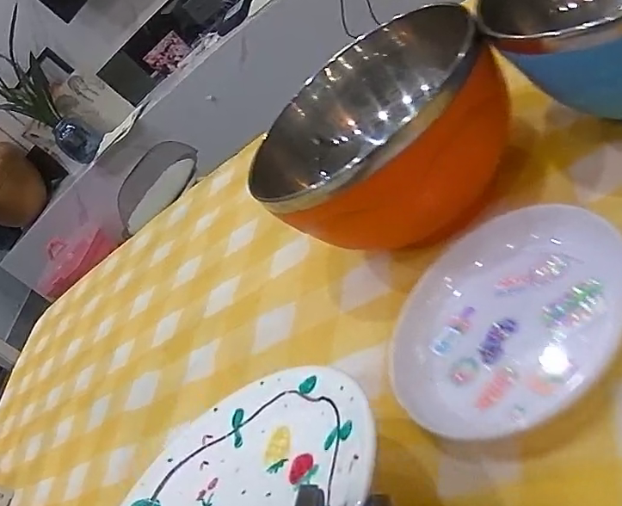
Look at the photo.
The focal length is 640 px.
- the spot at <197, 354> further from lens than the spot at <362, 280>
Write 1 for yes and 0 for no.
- 1
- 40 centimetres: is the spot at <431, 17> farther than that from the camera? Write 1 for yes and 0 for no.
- 0
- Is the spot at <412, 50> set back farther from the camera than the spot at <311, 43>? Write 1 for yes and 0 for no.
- 0
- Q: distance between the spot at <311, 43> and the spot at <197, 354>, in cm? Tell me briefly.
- I get 140.9 centimetres.
